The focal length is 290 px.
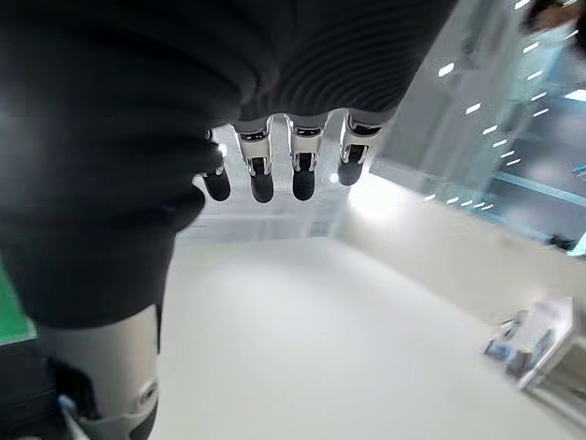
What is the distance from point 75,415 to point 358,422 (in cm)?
132.0

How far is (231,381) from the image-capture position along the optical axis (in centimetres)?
109.2

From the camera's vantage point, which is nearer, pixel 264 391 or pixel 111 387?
pixel 111 387

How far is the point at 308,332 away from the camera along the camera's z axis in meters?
1.50

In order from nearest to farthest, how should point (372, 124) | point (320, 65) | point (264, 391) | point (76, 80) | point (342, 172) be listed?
point (76, 80), point (320, 65), point (372, 124), point (342, 172), point (264, 391)

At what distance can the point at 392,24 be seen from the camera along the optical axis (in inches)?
2.32

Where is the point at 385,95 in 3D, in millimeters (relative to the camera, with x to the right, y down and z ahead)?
(22, -30, 75)

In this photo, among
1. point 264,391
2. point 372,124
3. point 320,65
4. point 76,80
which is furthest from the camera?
point 264,391

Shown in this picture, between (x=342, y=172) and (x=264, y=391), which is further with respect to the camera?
(x=264, y=391)

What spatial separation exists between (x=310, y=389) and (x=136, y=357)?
1.30 metres

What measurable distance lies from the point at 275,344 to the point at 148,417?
1.40 meters

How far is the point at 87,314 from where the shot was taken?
4.8 cm

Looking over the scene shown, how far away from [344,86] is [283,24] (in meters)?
0.02

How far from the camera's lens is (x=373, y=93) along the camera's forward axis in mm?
73

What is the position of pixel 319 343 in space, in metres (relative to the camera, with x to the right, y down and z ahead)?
(0.132, 0.619, 1.457)

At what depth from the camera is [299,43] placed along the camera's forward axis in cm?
5.6

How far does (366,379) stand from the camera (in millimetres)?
1329

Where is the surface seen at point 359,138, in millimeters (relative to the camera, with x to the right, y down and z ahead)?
(27, -33, 124)

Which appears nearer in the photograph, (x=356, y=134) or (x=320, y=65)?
(x=320, y=65)

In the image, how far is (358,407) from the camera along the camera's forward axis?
1173 millimetres

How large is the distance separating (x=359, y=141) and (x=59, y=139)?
108mm

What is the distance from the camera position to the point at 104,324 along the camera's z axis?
0.162ft
